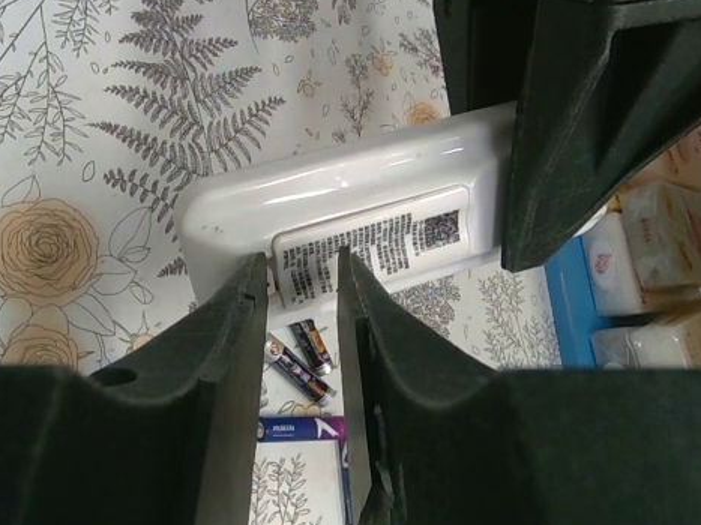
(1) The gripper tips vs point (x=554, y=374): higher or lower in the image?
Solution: higher
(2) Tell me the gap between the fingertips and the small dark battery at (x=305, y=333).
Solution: 4.8 inches
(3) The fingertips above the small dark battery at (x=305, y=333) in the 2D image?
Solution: yes
